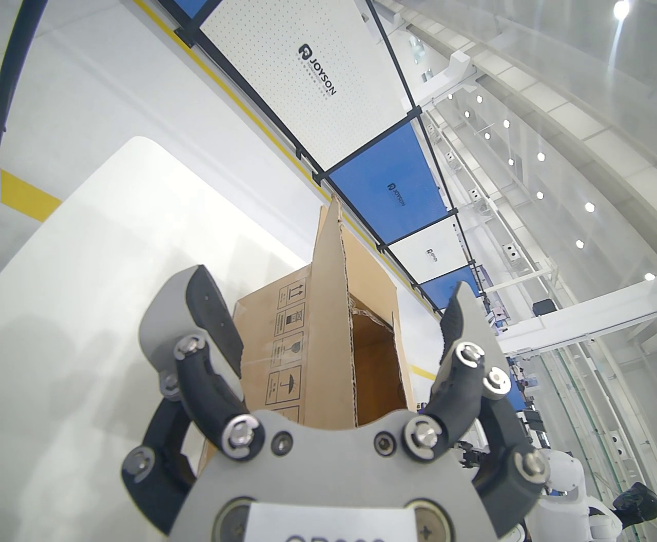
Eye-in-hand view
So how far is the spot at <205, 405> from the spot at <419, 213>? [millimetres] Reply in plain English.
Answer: The Euclidean distance from the spot at <205, 405> to the spot at <419, 213> measures 3288 mm.
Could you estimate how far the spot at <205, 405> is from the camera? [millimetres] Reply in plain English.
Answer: Measured from the camera, the spot at <205, 405> is 67 mm away.
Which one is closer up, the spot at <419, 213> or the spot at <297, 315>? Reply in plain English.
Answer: Of the spot at <419, 213> and the spot at <297, 315>, the shallower in depth is the spot at <297, 315>.
